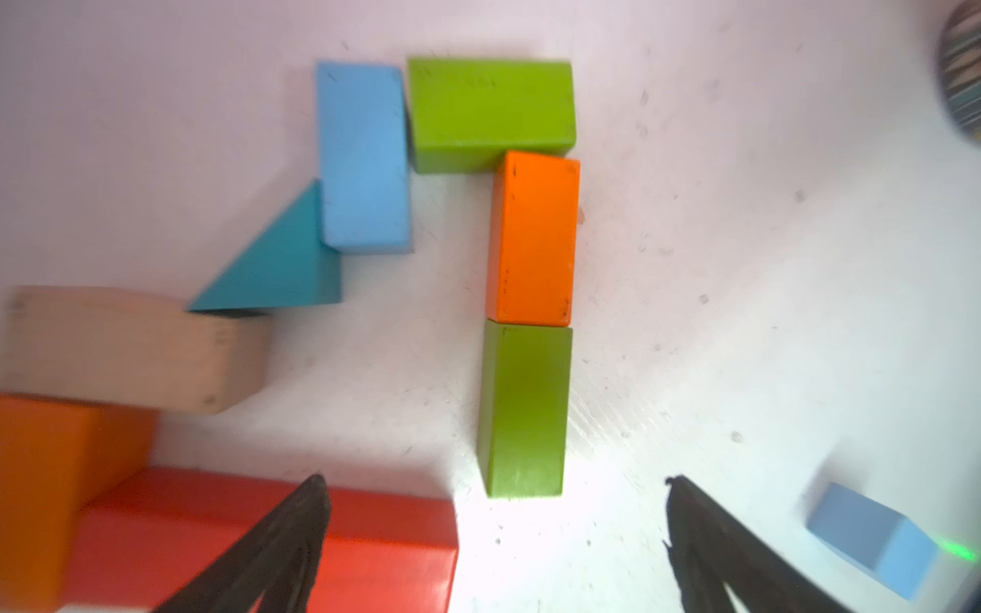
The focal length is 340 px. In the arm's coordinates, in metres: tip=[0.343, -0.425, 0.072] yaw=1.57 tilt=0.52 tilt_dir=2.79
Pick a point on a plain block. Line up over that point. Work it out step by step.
Plain block: at (359, 90)
Where the gripper would land: (467, 425)
Gap right in the image: about -0.041 m
Gap up in the image: about 0.117 m
Image right, in the arm's axes = (cos(yaw), sin(yaw)) = (cos(1.57), sin(1.57)) = (0.001, 1.000)
Image up, in the arm's axes = (-sin(yaw), cos(yaw)) = (-1.000, 0.001)
Move = gap right * image right + gap up * image up = -0.041 * (0.001, 1.000) + 0.117 * (-1.000, 0.001) = (-0.117, -0.041) m
New position = tip + move = (0.343, -0.425) + (-0.117, -0.041) = (0.226, -0.466) m
Distance to move = sqrt((-0.117)^2 + (-0.041)^2) = 0.124 m
Lined up before moving (within 0.02 m)? 0.124 >= 0.02, so no
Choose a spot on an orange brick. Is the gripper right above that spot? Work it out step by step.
Orange brick: at (536, 184)
Where the gripper would land: (467, 425)
Gap right in the image: about 0.021 m
Gap up in the image: about 0.091 m
Image right, in the arm's axes = (cos(yaw), sin(yaw)) = (cos(1.57), sin(1.57)) = (0.001, 1.000)
Image up, in the arm's axes = (-sin(yaw), cos(yaw)) = (-1.000, 0.001)
Move = gap right * image right + gap up * image up = 0.021 * (0.001, 1.000) + 0.091 * (-1.000, 0.001) = (-0.091, 0.021) m
New position = tip + move = (0.343, -0.425) + (-0.091, 0.021) = (0.252, -0.404) m
Distance to move = sqrt((-0.091)^2 + 0.021^2) = 0.093 m
Lined up (within 0.02 m)? 0.093 >= 0.02, so no
